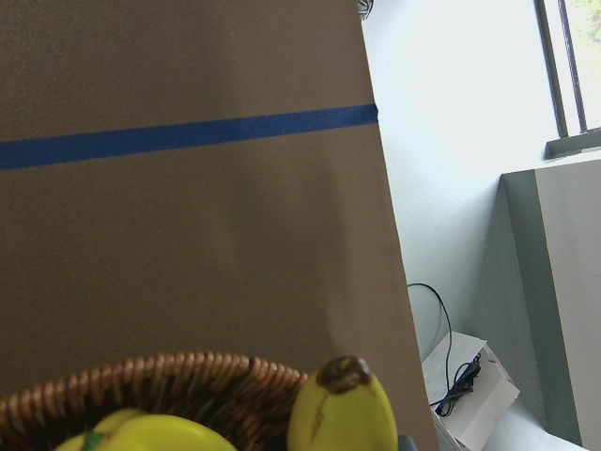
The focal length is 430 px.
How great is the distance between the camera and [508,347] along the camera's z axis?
1.25 meters

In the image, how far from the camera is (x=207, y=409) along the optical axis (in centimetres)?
15.5

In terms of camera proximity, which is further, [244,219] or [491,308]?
[491,308]

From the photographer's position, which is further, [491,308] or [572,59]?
[572,59]

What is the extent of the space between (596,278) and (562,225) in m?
0.16

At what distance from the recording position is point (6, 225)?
6.31 inches

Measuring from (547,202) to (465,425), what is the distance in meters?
0.62

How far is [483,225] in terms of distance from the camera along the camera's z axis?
4.025ft

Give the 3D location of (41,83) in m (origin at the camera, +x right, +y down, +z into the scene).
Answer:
(-0.099, -0.054, 0.166)

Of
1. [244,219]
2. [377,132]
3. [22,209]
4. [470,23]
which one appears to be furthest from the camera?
[470,23]

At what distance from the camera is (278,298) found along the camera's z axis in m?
0.20

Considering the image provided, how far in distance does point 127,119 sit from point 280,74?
0.07 meters

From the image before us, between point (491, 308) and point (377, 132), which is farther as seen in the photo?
point (491, 308)

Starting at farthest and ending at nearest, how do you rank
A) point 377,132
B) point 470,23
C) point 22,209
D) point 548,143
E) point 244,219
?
point 548,143, point 470,23, point 377,132, point 244,219, point 22,209

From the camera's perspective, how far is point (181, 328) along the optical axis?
0.609 ft

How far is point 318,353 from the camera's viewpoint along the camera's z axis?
0.21 meters

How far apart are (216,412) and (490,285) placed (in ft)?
4.01

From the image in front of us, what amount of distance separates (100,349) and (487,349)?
1133mm

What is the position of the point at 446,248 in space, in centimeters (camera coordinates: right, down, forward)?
(39.4, 6.7, 117.0)

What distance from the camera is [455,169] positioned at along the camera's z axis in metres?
1.19

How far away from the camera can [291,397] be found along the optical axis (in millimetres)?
162

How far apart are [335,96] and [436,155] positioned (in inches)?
39.88

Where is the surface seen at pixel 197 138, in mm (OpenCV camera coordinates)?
(-45, -37, 190)
